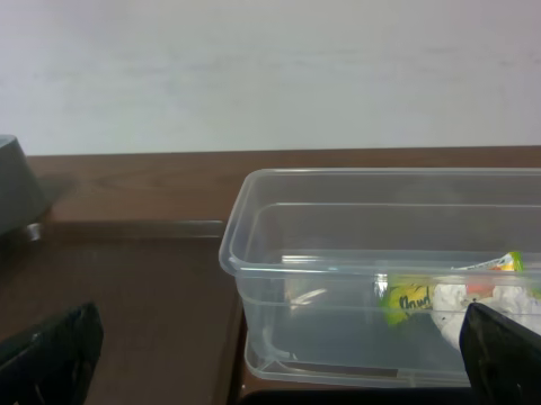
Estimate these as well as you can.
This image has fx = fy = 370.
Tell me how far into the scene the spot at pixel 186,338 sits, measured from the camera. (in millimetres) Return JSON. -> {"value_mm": 292}
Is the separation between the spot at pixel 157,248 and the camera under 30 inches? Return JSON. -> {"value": true}
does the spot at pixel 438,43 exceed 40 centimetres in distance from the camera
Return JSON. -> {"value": true}
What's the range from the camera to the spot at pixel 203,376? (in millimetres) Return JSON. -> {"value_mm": 262}
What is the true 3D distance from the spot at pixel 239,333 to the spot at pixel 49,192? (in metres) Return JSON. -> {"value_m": 0.399}
